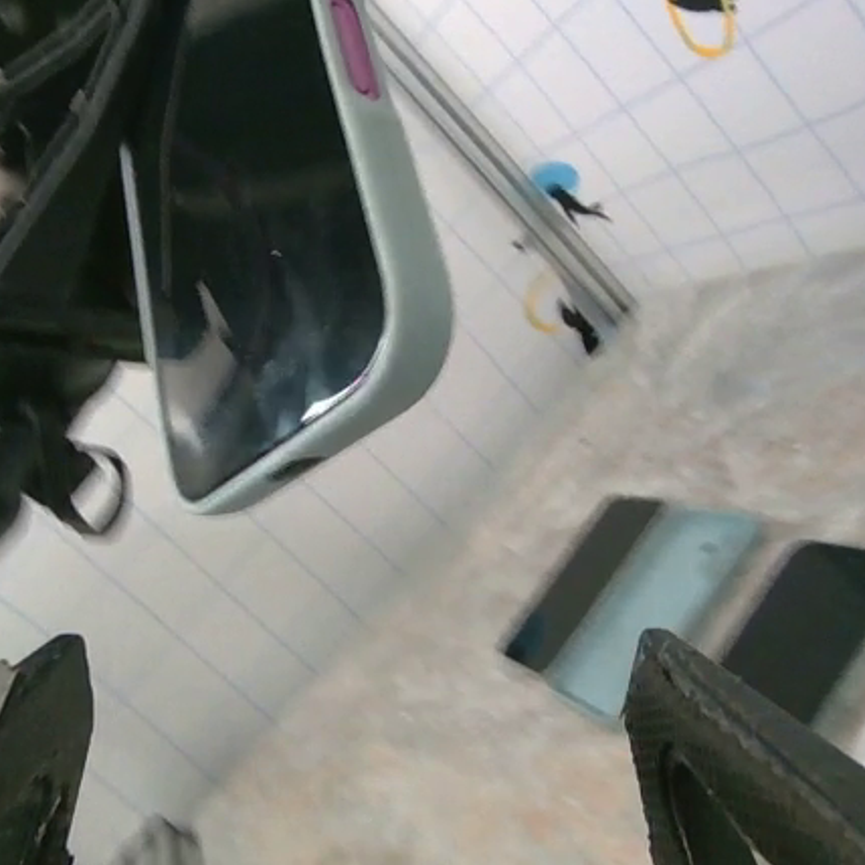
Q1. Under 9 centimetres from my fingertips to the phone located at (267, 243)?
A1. yes

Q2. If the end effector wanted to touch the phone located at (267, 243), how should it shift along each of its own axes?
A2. left 1.5 centimetres, up 3.8 centimetres and forward 5.1 centimetres

